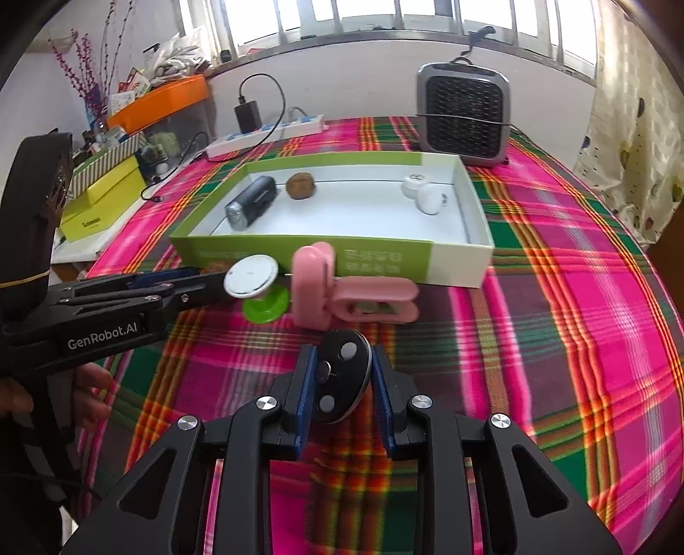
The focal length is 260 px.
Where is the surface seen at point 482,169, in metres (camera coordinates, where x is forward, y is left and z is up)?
(0.271, -0.178, 0.146)

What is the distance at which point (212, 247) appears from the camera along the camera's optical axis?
0.182 meters

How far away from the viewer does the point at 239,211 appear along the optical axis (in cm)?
21.6

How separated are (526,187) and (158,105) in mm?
697

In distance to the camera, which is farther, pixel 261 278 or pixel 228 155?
pixel 228 155

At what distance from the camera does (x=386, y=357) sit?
10.8 centimetres

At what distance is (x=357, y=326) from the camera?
152mm

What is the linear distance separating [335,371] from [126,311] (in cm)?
9.4

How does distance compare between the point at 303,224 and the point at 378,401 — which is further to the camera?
the point at 303,224

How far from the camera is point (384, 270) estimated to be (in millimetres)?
160

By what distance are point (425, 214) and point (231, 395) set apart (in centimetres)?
20.1

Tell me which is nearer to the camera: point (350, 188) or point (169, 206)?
point (350, 188)

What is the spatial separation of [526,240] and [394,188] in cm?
13.6

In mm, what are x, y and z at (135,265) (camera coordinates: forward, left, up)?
(237, 237, 24)

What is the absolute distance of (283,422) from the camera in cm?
7.3

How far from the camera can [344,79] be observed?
1.545 feet

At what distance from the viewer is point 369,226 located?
212 mm
